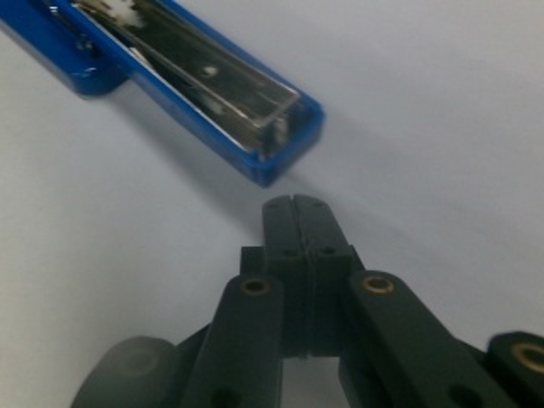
<question>What's the depth of point 126,254 in this frame? No need to be exact.</question>
<answer>114 millimetres.</answer>
<question>From where this photo was taken, how far away is point 172,119? No need to be exact.</question>
<answer>133 millimetres.</answer>
<question>Say the depth of point 182,315. No need to be exact.</question>
<answer>106 millimetres.</answer>
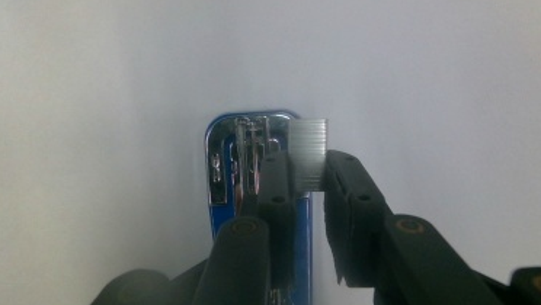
<question>What's the depth of point 156,231 in this frame? No need to be exact.</question>
<answer>183 millimetres.</answer>
<question>From where this photo was taken, how far away is point 101,6? No need to be exact.</question>
<answer>186 millimetres.</answer>
<question>Say the depth of point 99,247. No need to be exact.</question>
<answer>183 millimetres.</answer>
